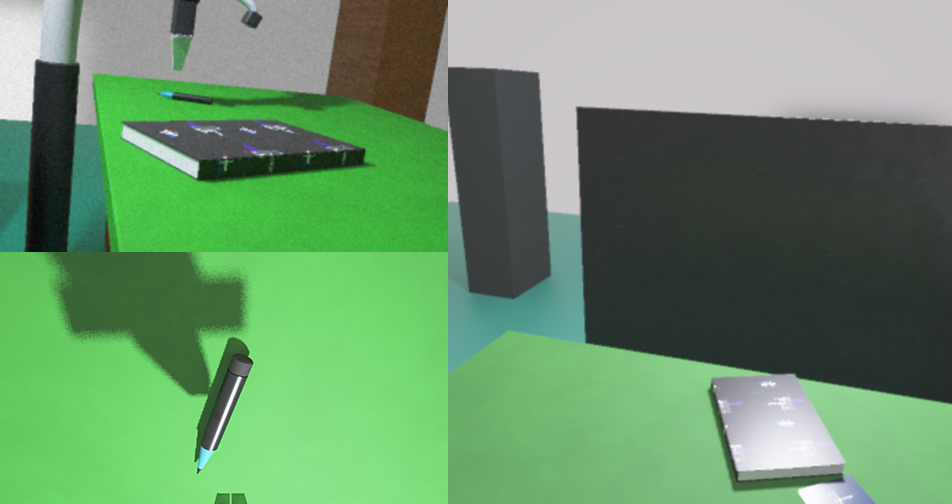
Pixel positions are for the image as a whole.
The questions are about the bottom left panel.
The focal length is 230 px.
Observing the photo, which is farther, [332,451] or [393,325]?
[332,451]

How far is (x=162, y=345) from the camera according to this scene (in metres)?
0.141

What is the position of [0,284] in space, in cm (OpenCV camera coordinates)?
(-12.2, -5.1, 12.7)

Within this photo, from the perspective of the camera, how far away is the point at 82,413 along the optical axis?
16.1 centimetres

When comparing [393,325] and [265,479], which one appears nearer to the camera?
[393,325]

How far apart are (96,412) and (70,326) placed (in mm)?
59

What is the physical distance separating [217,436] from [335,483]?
111mm

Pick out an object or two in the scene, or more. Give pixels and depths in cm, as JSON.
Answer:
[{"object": "marker", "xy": [224, 406], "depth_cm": 14.3}]

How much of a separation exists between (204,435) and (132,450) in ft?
0.199

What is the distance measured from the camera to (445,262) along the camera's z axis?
122 millimetres

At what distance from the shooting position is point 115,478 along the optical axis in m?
0.187

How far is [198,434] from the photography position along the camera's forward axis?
0.553 ft

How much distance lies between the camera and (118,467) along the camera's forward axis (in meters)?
0.182

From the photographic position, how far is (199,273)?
124mm

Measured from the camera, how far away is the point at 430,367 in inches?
5.76

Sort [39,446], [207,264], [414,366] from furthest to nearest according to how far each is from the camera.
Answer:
1. [39,446]
2. [414,366]
3. [207,264]

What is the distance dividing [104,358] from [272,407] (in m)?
0.113

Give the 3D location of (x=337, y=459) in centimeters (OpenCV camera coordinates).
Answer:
(8.7, 6.2, 17.8)
